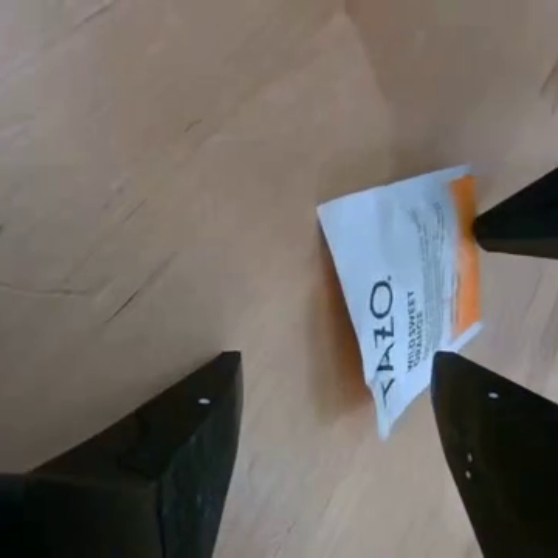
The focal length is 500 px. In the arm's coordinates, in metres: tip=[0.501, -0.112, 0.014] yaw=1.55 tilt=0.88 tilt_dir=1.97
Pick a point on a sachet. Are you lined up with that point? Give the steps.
Sachet: at (403, 287)
Where the gripper would land, going straight down: (285, 365)
Gap right in the picture ~ 0.039 m
Gap up in the picture ~ 0.018 m
Picture right, in the arm's axes = (cos(yaw), sin(yaw)) = (cos(1.55), sin(1.55)) = (0.021, 1.000)
Picture up, in the arm's axes = (-sin(yaw), cos(yaw)) = (-1.000, 0.021)
Move = gap right * picture right + gap up * picture up = 0.039 * (0.021, 1.000) + 0.018 * (-1.000, 0.021) = (-0.017, 0.039) m
New position = tip + move = (0.501, -0.112) + (-0.017, 0.039) = (0.484, -0.073) m
Length of the move = sqrt((-0.017)**2 + 0.039**2) = 0.043 m
Lined up (within 0.02 m)? 0.043 >= 0.02, so no
